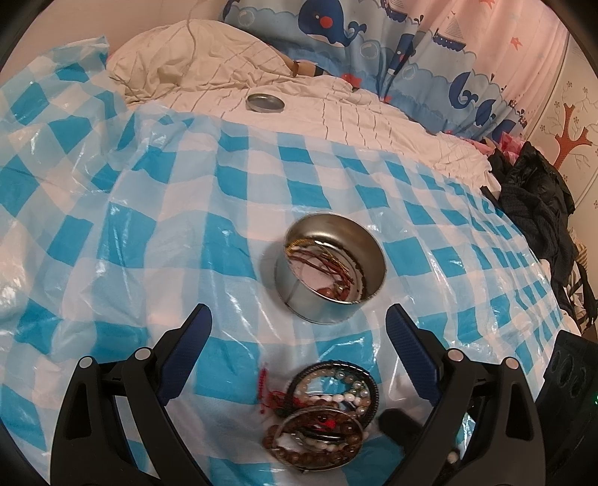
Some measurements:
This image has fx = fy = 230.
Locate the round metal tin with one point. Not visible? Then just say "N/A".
(328, 265)
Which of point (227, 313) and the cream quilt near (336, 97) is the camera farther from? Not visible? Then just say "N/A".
cream quilt near (336, 97)
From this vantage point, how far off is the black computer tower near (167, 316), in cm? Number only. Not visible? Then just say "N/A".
N/A
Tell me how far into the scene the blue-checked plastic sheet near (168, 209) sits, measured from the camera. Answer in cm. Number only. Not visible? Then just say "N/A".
19.9
